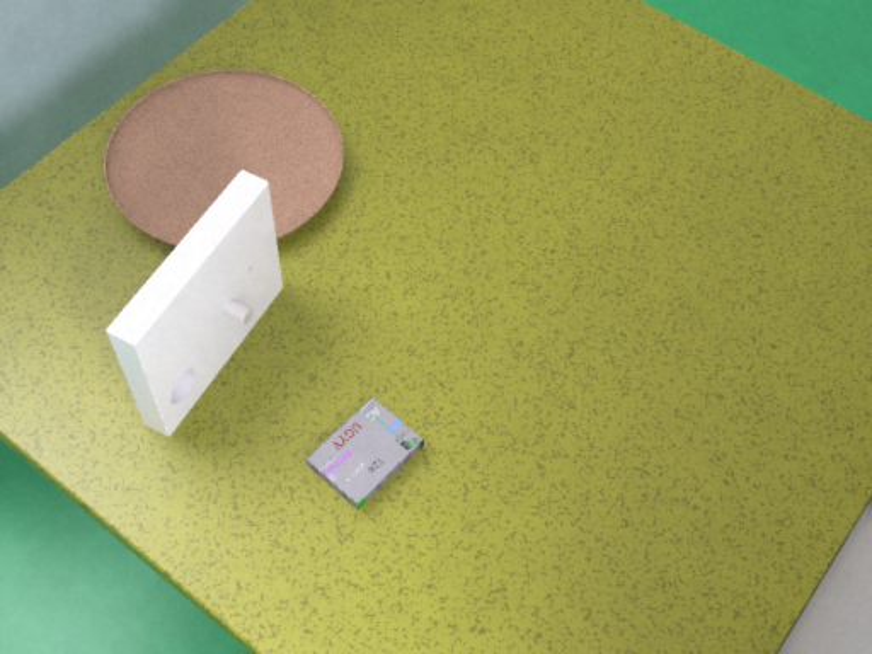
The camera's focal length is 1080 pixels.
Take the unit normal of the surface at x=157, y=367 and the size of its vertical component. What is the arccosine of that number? 90 degrees
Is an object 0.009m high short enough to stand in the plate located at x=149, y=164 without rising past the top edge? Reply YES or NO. YES
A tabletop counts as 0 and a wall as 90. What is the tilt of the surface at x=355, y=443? 0 degrees
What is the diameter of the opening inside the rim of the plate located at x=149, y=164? 0.227m
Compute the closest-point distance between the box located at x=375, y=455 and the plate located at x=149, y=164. 0.188m
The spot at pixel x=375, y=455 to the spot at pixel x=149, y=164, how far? 0.389m
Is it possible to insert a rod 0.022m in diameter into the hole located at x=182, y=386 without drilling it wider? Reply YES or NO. YES
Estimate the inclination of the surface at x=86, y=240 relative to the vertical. 90 degrees
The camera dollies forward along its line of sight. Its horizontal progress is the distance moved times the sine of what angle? 32 degrees
